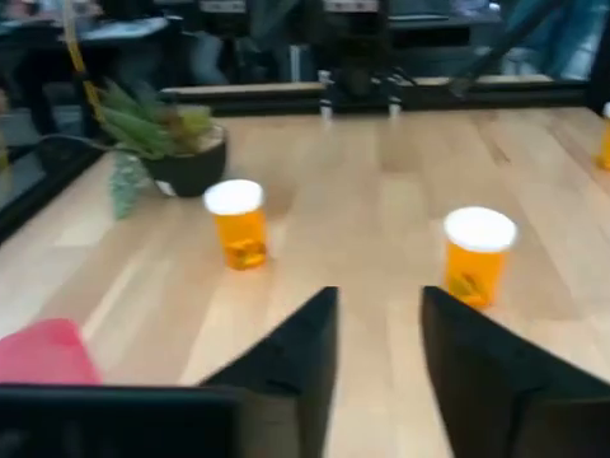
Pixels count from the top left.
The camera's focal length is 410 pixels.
**Question:** What would you say the width of the white cap near (x=481, y=229) is? Reply in plain English.
**Answer:** Around 4.7 cm across.

